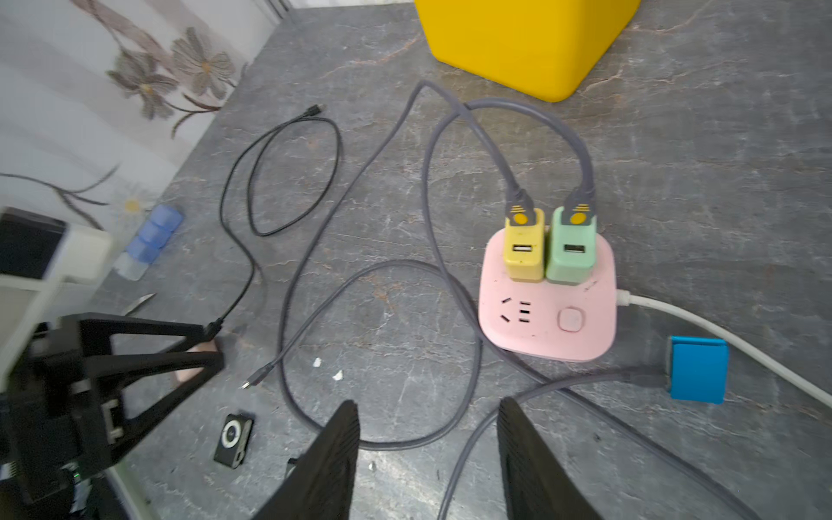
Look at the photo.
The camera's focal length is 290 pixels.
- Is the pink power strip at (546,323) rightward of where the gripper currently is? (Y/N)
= Y
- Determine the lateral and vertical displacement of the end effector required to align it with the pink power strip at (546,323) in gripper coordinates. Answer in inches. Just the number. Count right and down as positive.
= (3.6, 2.1)
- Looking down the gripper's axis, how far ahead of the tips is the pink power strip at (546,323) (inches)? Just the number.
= 4.3
